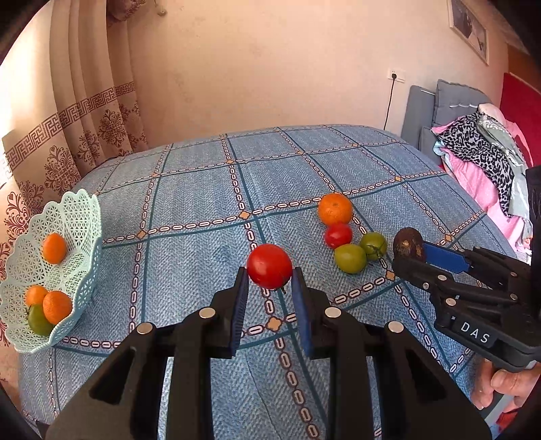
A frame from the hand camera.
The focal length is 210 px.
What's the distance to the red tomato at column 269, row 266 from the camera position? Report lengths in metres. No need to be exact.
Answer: 0.11
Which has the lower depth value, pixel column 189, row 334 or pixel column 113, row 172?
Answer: pixel column 189, row 334
